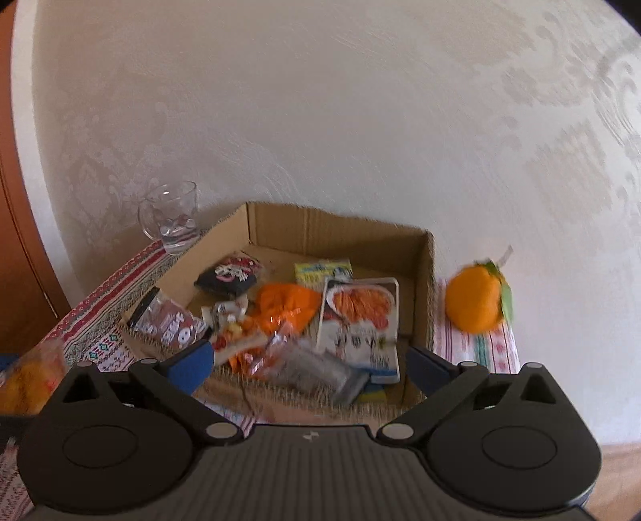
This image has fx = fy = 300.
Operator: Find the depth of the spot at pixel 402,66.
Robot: 26.1 centimetres.
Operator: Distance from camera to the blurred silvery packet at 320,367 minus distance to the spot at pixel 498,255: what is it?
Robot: -11.1 centimetres.
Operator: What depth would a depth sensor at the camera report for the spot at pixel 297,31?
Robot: 26.5 centimetres.
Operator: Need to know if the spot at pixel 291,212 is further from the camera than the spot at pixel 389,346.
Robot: Yes.
